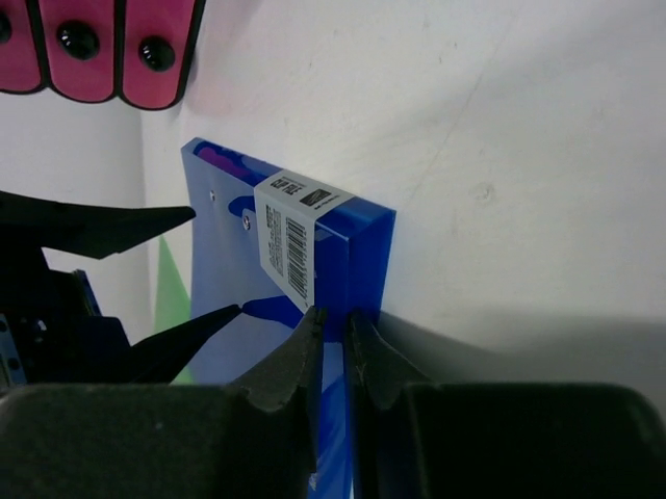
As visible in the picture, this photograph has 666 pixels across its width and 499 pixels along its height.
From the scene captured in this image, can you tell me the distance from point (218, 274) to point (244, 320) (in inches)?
2.65

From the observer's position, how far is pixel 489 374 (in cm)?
10.1

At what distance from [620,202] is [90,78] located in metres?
0.447

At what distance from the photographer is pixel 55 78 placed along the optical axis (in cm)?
37.3

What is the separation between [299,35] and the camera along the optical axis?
188 mm

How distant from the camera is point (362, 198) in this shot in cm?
14.7

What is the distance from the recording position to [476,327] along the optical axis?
104 millimetres

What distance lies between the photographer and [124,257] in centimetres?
89.8

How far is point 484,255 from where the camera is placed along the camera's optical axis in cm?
10.1

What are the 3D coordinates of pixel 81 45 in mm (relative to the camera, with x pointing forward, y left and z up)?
(327, 207, 167)

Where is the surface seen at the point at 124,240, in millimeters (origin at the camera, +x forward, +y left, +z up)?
(275, 145, 8)

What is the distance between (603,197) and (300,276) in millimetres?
114

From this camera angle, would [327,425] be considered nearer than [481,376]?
No

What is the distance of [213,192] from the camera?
0.950 feet

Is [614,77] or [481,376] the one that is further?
[481,376]

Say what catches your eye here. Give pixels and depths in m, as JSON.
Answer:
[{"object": "white barcode label", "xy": [291, 234], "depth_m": 0.166}]

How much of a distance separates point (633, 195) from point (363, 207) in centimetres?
8.1
